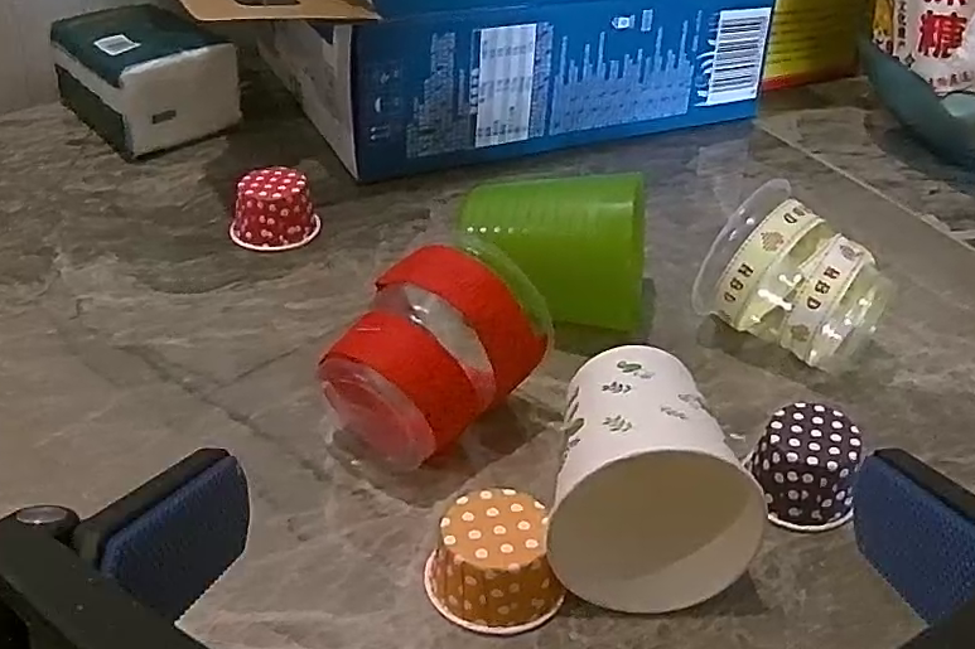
the white paper cup @ x=657, y=517_width	6.4 cm.
far object the green cup @ x=573, y=232 vs the white paper cup @ x=657, y=517	The green cup.
the white paper cup @ x=657, y=517 → the green cup @ x=573, y=232 length	15.2 cm.
